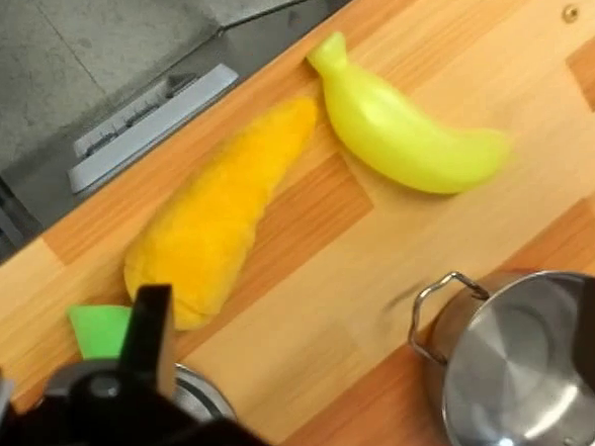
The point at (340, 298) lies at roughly 32.6 cm from the camera.
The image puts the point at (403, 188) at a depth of 32.5 cm.
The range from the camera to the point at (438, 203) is 33.2 cm.
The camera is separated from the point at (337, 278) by 32.4 cm.
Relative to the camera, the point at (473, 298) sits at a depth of 32.1 cm.
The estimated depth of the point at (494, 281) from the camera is 32.6 cm.
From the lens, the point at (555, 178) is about 34.8 cm away.
